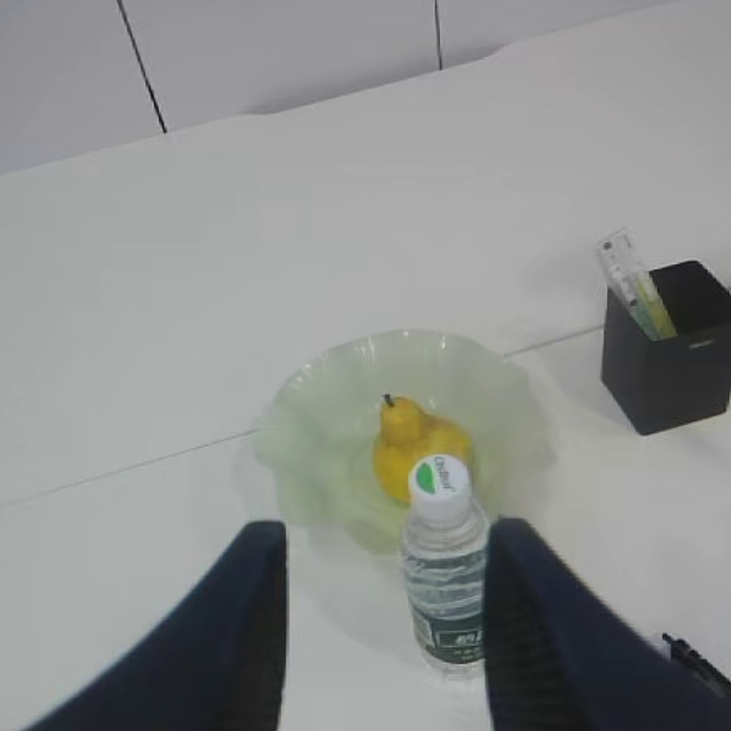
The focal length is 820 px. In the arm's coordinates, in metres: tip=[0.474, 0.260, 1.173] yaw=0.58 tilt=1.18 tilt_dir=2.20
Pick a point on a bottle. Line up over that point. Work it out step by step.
Bottle: at (444, 544)
Spot straight below the gripper: below the image
Gap right in the image ~ 0.007 m
Gap up in the image ~ 0.187 m
Image right, in the arm's axes = (cos(yaw), sin(yaw)) = (cos(0.58), sin(0.58)) = (0.836, 0.548)
Image up, in the arm's axes = (-sin(yaw), cos(yaw)) = (-0.548, 0.836)
Move = gap right * image right + gap up * image up = 0.007 * (0.836, 0.548) + 0.187 * (-0.548, 0.836) = (-0.097, 0.160) m
New position = tip + move = (0.474, 0.260) + (-0.097, 0.160) = (0.377, 0.420) m
Length of the move = sqrt((-0.097)**2 + 0.160**2) = 0.187 m
Lined up before the move (within 0.02 m)? 0.187 >= 0.02, so no
